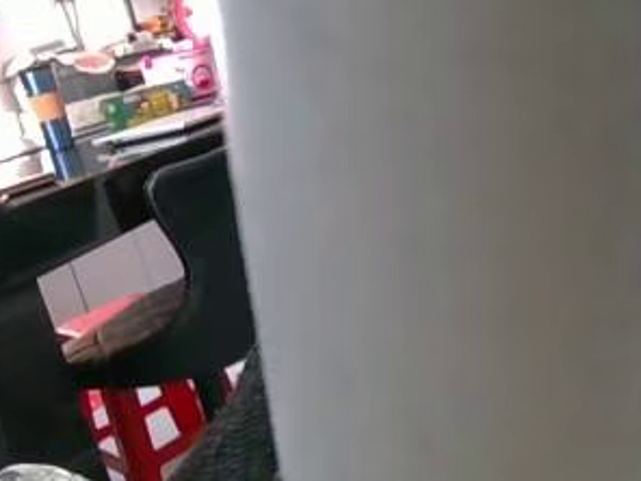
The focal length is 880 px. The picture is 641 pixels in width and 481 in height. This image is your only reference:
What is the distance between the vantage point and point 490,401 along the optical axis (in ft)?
0.167

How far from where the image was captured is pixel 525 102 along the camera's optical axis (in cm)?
4.3

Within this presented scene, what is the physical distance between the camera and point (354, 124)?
0.159ft

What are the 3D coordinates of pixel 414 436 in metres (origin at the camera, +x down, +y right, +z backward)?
(0.012, 0.006, -0.054)

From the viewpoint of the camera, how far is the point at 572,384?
4.9 centimetres

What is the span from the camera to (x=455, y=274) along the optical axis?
48 millimetres

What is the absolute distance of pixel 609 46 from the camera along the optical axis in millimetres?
41

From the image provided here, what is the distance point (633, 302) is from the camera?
46 mm

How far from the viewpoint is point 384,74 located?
46 mm

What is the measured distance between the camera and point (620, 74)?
42 mm

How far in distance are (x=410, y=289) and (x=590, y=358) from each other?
1.1 centimetres

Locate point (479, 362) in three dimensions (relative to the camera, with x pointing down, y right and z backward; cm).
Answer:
(0.7, 0.9, -5.0)

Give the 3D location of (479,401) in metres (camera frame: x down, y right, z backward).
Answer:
(0.009, 0.009, -0.051)
